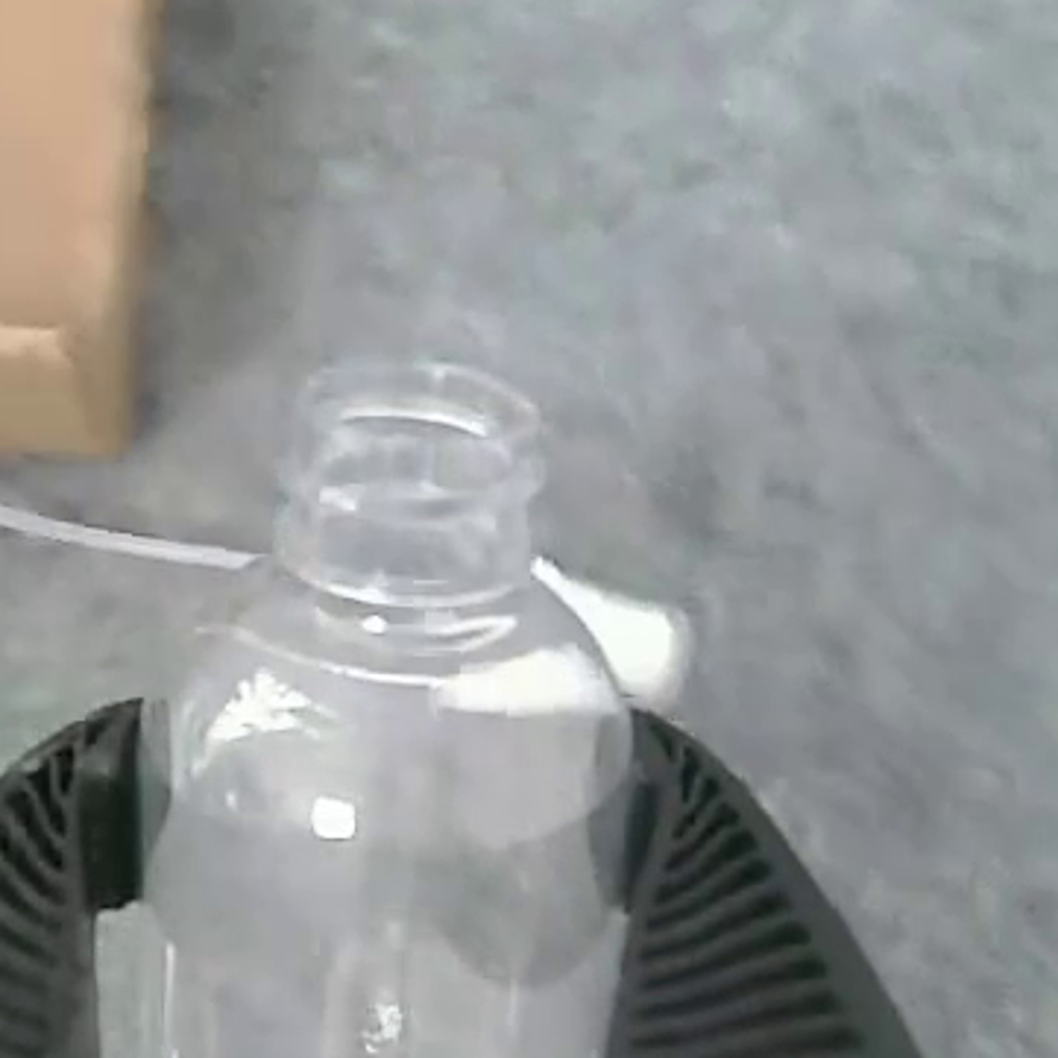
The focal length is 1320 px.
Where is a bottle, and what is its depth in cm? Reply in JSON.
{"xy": [388, 745], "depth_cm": 12.4}
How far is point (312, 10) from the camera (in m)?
0.266
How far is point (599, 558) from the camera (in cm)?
24.3
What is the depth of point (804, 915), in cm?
10.0
